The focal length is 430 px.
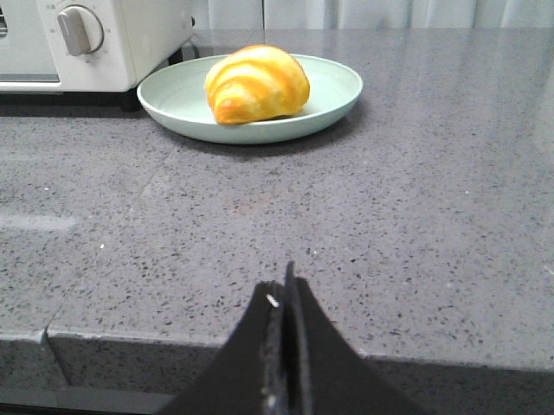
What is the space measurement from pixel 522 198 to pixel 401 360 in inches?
5.99

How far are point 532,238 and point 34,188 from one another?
306 mm

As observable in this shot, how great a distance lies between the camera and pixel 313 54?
0.57m

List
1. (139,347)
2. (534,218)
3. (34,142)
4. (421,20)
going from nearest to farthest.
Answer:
(139,347)
(534,218)
(34,142)
(421,20)

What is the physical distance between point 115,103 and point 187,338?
0.978ft

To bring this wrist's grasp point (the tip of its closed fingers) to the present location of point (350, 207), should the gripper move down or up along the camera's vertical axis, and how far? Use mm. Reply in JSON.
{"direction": "up", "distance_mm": 26}

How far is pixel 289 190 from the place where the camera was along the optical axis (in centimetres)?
27.8

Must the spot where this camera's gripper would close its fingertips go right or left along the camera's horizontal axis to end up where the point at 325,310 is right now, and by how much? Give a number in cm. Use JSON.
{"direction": "right", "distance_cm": 2.0}

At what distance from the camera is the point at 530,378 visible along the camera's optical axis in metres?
0.17

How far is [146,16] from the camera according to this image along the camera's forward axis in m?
0.39

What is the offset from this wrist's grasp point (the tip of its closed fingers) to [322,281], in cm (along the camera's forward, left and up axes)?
(9.0, -2.0, -0.9)

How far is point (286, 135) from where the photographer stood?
0.31 metres

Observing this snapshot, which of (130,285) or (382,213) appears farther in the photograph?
(382,213)

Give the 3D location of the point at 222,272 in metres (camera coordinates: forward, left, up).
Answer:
(0.213, 0.026, -0.038)

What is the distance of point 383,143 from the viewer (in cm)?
33.4

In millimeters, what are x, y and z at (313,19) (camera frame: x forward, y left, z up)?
(690, -64, 287)

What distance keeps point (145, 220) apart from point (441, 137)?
23.3 cm

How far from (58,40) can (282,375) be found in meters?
0.35

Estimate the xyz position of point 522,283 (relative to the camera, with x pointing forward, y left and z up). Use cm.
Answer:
(20.3, -11.7, -4.0)

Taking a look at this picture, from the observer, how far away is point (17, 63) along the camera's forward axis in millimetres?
368

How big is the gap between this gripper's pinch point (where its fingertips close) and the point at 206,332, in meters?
0.08

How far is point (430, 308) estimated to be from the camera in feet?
0.62

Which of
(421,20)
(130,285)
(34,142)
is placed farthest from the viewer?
(421,20)

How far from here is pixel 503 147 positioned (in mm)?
322

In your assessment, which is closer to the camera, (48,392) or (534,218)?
(48,392)

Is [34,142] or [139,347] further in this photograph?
[34,142]

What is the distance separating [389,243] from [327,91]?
0.722ft
